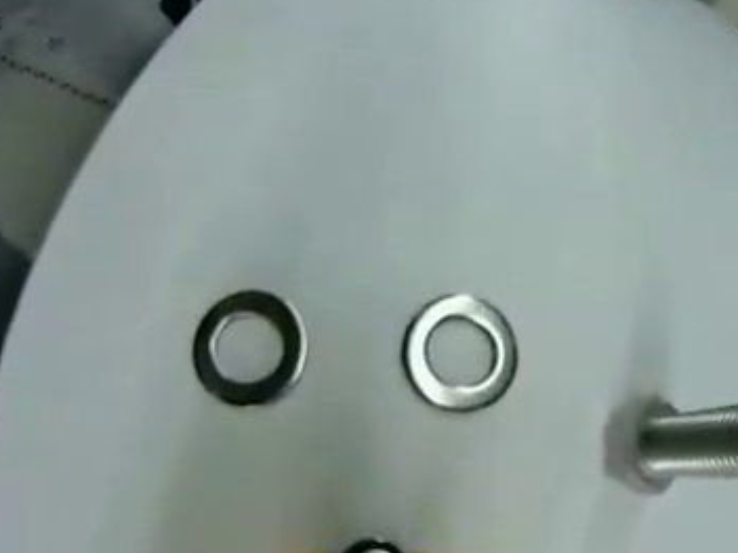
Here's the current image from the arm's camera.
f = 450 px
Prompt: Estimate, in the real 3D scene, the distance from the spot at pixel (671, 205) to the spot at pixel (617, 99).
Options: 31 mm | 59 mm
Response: 59 mm

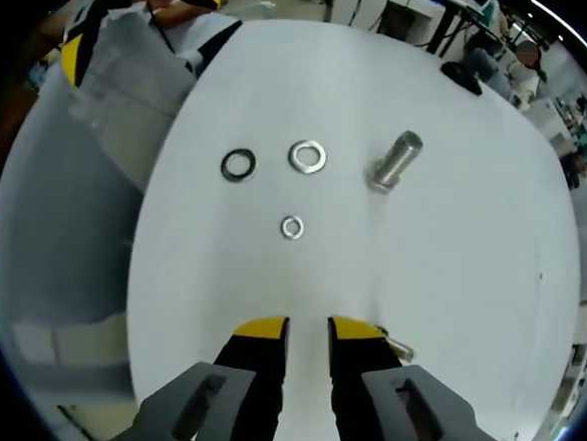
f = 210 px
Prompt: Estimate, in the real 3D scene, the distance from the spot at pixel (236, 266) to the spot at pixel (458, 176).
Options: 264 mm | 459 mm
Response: 264 mm

